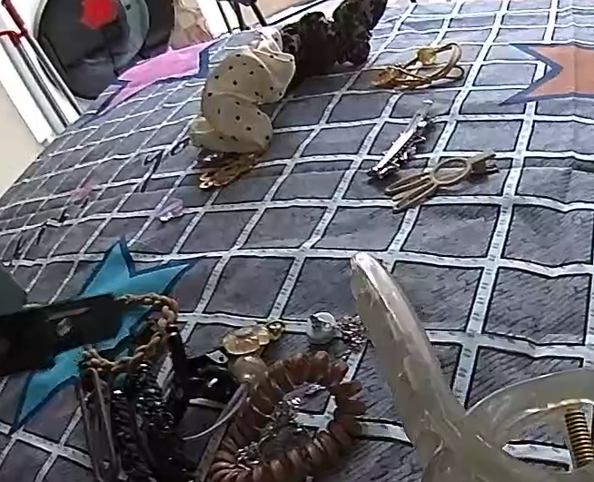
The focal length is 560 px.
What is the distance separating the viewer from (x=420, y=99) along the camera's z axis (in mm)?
338

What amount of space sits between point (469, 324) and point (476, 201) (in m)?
0.073

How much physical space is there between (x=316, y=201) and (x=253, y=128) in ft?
0.300

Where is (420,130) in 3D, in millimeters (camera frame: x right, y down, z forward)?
(66, -63, 303)

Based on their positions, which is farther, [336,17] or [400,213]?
[336,17]

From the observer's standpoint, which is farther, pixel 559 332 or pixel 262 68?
pixel 262 68

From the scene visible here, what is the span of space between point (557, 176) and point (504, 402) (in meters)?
0.160

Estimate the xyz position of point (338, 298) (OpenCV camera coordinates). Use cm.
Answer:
(1.7, 2.4, 22.9)

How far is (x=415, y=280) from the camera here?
0.220 m

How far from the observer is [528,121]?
0.282 m

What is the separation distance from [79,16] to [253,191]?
1.665m

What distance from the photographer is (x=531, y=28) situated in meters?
0.387

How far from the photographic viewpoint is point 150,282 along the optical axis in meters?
0.292

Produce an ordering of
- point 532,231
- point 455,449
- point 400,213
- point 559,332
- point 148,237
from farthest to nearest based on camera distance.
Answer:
point 148,237 → point 400,213 → point 532,231 → point 559,332 → point 455,449

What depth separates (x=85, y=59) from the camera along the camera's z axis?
1.755 m

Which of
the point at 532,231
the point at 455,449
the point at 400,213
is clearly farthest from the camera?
the point at 400,213

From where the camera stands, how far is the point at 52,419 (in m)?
0.248

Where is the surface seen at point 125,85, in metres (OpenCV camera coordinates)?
(-0.212, -0.195, 0.643)

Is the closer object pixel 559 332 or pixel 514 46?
pixel 559 332

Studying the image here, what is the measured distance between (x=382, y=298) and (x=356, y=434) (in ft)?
0.217

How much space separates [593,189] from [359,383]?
13.7cm

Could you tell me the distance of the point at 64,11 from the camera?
1598 millimetres

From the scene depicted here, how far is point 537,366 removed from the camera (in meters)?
0.170
